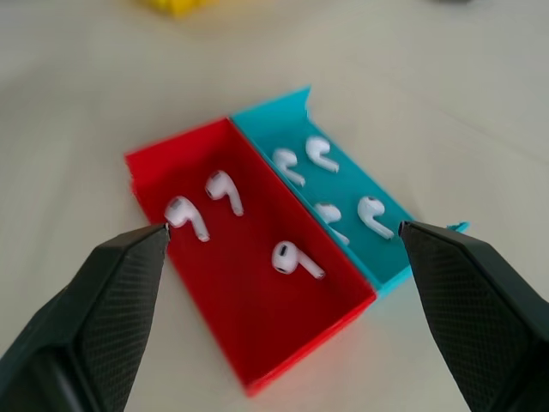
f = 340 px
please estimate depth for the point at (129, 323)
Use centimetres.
About 7.3 cm
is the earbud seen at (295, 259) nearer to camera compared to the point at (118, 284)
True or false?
False
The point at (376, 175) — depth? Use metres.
About 0.270 m
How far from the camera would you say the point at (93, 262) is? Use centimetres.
About 7.0 cm
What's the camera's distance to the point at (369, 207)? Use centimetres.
About 23.6 cm
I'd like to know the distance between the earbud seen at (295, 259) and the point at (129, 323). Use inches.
About 5.6 in
